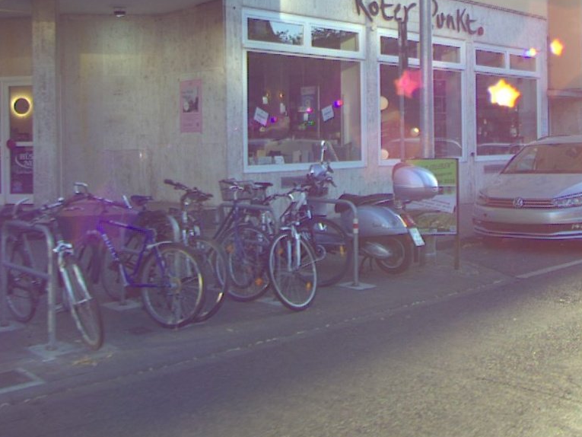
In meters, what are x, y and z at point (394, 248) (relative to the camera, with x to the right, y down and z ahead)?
(1.10, 0.30, 8.56)

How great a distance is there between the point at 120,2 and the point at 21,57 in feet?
7.45

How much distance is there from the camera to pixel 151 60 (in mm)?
12837

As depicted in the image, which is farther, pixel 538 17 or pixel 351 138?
pixel 538 17

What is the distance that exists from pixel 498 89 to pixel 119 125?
37.9ft

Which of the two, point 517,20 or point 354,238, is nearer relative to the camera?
point 354,238

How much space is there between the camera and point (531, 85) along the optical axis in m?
21.2

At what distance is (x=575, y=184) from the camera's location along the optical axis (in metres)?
11.8

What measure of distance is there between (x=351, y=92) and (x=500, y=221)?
446 cm

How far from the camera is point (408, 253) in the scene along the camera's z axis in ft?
28.3

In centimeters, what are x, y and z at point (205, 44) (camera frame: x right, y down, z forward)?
(-139, -270, 1197)

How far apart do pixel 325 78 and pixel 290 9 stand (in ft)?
38.7

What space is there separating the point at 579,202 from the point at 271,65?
10.5 m

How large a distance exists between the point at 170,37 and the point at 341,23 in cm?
320

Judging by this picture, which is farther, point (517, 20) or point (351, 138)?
point (517, 20)

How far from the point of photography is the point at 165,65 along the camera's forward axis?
1272 cm

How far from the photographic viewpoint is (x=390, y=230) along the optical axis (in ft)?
27.7

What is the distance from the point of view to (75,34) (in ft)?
40.9

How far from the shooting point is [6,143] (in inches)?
503

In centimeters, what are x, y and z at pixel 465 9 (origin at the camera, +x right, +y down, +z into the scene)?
(378, -441, 1675)

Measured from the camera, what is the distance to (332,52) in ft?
44.4

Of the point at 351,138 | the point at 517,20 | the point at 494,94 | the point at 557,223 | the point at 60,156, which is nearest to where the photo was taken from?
the point at 557,223

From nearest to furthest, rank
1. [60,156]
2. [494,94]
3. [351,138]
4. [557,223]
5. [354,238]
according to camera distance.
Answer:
[354,238], [557,223], [60,156], [351,138], [494,94]
